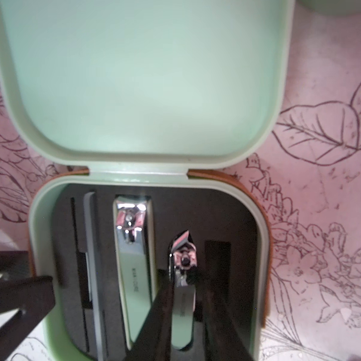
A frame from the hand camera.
hand-cam up/down offset from the tool axis to the lid at (141, 78) = 3.3 inches up
measured fingertip distance to the larger clipper at (132, 259) = 1.2 inches
the grey file at (90, 265) from gripper fingertips = 2.0 inches
the small clipper at (185, 268) in-plane gripper correction = 0.1 inches to the left and 0.4 inches up
